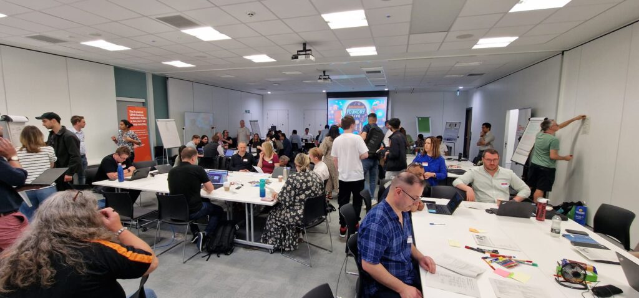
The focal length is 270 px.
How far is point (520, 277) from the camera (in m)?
1.602
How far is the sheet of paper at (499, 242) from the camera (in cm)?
205.5
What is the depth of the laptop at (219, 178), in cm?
393.9
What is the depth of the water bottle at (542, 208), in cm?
249.9
